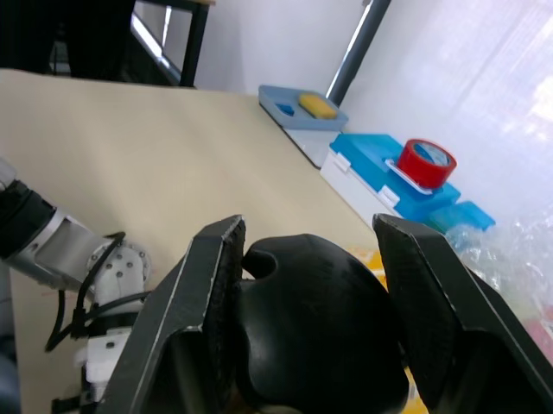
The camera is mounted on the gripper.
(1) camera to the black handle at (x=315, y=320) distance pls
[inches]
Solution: about 3 in
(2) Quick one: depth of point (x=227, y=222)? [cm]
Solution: about 9 cm
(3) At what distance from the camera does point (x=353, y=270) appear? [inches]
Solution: about 3 in
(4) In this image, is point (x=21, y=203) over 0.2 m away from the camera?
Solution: yes
